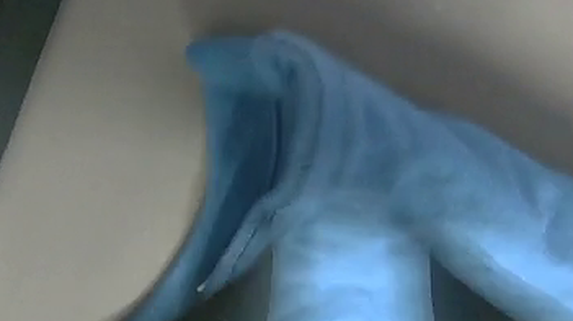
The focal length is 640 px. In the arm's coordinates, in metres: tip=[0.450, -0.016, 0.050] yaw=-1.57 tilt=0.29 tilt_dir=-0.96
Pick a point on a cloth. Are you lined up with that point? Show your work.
Cloth: at (363, 186)
Going straight down, the gripper lands at: (344, 218)
Gap right in the picture: about 0.003 m
Gap up in the picture: about 0.016 m
Picture right, in the arm's axes = (cos(yaw), sin(yaw)) = (cos(-1.57), sin(-1.57)) = (0.001, -1.000)
Picture up, in the arm's axes = (-sin(yaw), cos(yaw)) = (1.000, 0.001)
Move = gap right * picture right + gap up * picture up = 0.003 * (0.001, -1.000) + 0.016 * (1.000, 0.001) = (0.016, -0.003) m
Goal = tip + move = (0.450, -0.016) + (0.016, -0.003) = (0.466, -0.019) m
Distance to move = sqrt(0.016^2 + (-0.003)^2) = 0.016 m
Lined up (within 0.02 m)? 0.016 < 0.02, so yes
